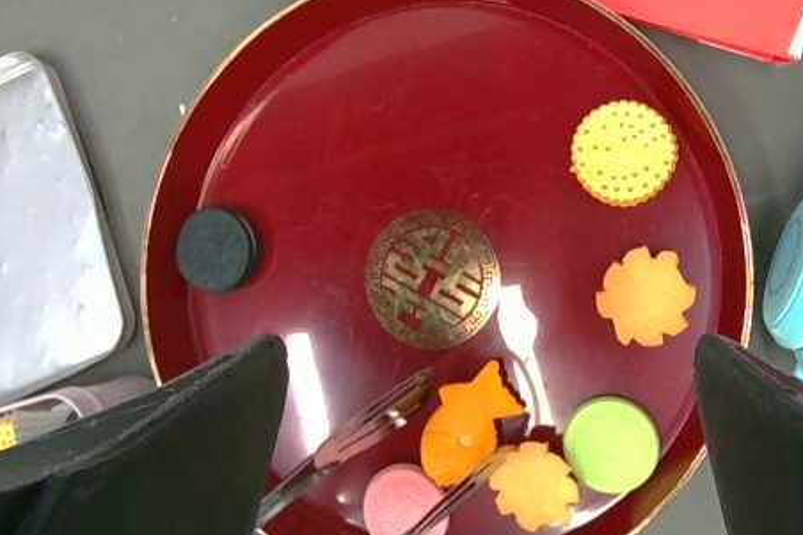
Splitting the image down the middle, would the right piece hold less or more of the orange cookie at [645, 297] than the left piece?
more
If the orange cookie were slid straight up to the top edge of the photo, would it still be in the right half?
yes
